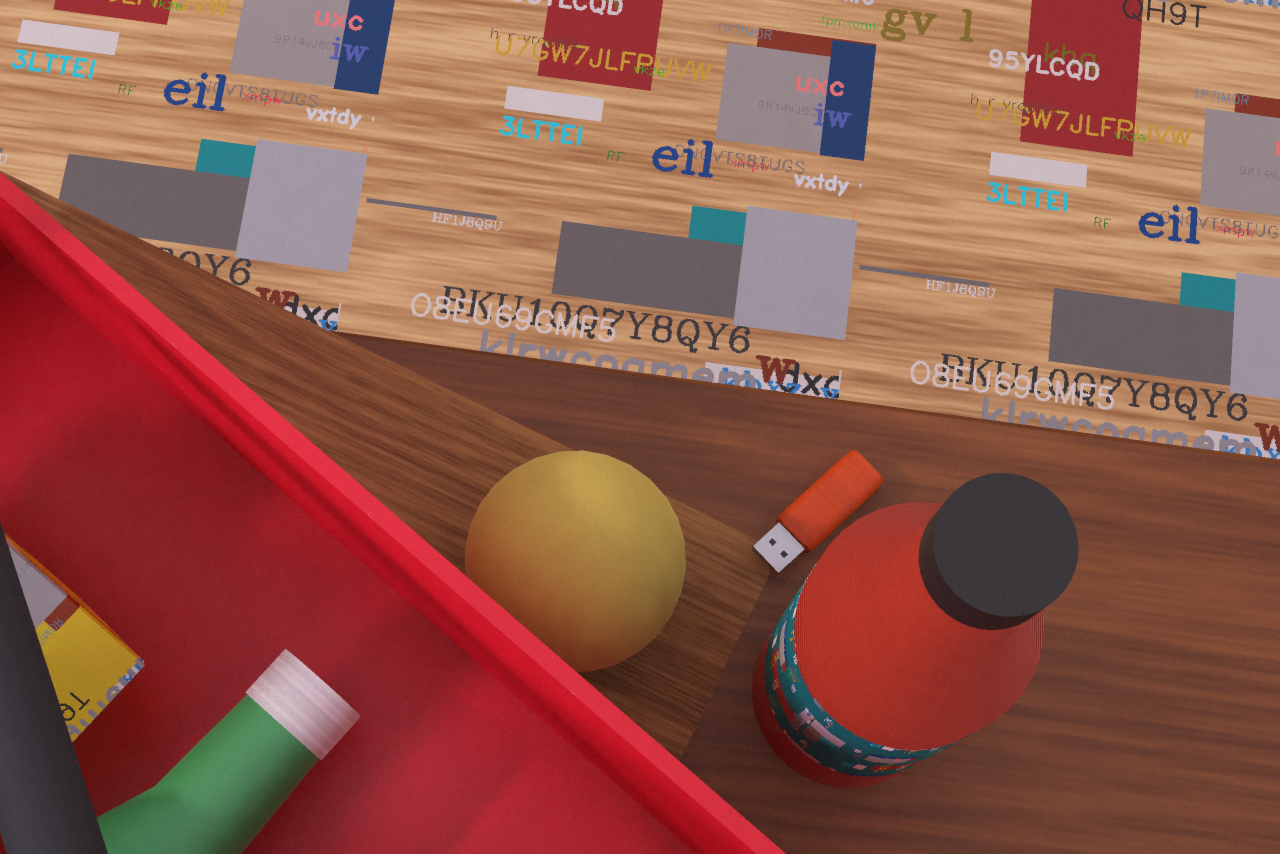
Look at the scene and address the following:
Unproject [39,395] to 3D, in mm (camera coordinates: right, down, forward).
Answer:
(-192, -10, 645)

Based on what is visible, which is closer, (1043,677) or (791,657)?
(791,657)

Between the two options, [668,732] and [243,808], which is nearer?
[243,808]

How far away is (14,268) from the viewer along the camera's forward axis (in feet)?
2.151

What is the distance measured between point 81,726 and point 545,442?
0.564ft

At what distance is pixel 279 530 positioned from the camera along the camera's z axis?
637mm

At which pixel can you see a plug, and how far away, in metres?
[818, 511], 0.639 metres

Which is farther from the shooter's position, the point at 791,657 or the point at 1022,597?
the point at 791,657

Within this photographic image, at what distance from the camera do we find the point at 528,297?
1313mm

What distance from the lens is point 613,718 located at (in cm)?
50.9

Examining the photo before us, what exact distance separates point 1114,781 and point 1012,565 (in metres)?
0.246

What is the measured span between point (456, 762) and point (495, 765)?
0.040ft

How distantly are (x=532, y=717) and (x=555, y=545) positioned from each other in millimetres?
76

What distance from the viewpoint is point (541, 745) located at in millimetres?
623

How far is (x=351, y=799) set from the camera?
0.616 m

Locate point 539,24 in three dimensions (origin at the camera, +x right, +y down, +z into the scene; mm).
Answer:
(-68, -273, 1364)

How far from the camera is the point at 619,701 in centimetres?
63.1

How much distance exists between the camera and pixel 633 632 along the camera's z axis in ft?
1.926
